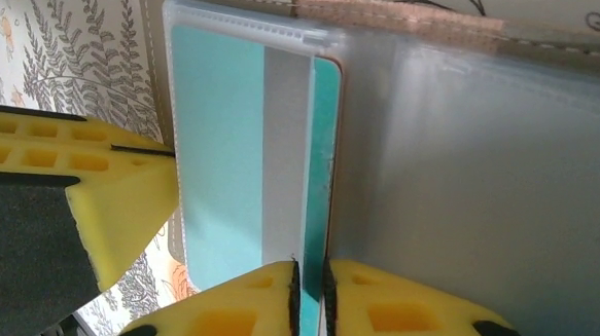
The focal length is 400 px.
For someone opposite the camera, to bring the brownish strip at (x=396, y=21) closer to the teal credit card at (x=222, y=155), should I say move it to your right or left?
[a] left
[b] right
b

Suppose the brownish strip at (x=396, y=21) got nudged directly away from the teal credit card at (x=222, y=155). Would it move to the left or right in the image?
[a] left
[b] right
b

